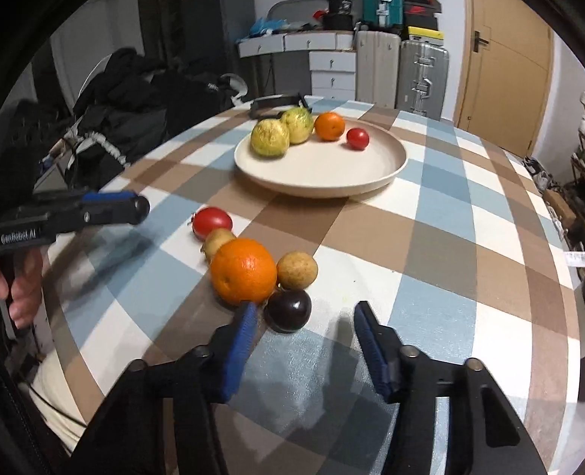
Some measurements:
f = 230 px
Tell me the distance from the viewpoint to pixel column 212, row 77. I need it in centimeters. 80.6 cm.
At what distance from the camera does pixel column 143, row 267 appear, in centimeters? 17.8 cm.
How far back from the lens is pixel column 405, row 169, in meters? 0.249 m.
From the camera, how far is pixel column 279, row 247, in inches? 7.0 in.
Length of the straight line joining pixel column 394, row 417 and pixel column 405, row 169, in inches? 10.1 in.
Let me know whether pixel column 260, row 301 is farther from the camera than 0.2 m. No.
